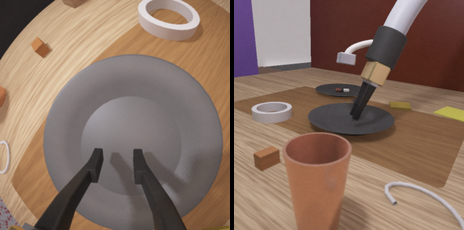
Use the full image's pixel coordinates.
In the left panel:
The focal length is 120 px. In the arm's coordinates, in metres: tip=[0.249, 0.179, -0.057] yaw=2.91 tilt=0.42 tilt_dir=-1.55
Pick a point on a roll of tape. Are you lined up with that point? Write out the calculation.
Roll of tape: at (166, 28)
Going straight down, the gripper lands at: (121, 151)
Gap right in the picture ≈ 0.061 m
Gap up in the picture ≈ 0.155 m
Picture right, in the arm's axes = (cos(yaw), sin(yaw)) = (cos(2.91), sin(2.91)) = (-0.973, 0.230)
Picture up, in the arm's axes = (-sin(yaw), cos(yaw)) = (-0.230, -0.973)
Move = gap right × picture right + gap up × picture up = 0.061 × (-0.973, 0.230) + 0.155 × (-0.230, -0.973) = (-0.095, -0.137) m
New position = tip + move = (0.249, 0.179) + (-0.095, -0.137) = (0.154, 0.042) m
Length of the move = √((-0.095)² + (-0.137)²) = 0.167 m
Lined up (within 0.02 m)? 0.167 ≥ 0.02, so no
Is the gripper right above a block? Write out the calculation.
Block: at (40, 47)
Going straight down, the gripper lands at: (121, 151)
Gap right in the picture ≈ -0.140 m
Gap up in the picture ≈ 0.158 m
Picture right, in the arm's axes = (cos(yaw), sin(yaw)) = (cos(2.91), sin(2.91)) = (-0.973, 0.230)
Picture up, in the arm's axes = (-sin(yaw), cos(yaw)) = (-0.230, -0.973)
Move = gap right × picture right + gap up × picture up = -0.140 × (-0.973, 0.230) + 0.158 × (-0.230, -0.973) = (0.100, -0.186) m
New position = tip + move = (0.249, 0.179) + (0.100, -0.186) = (0.349, -0.007) m
Length of the move = √(0.100² + (-0.186)²) = 0.211 m
Lined up (within 0.02 m)? 0.211 ≥ 0.02, so no
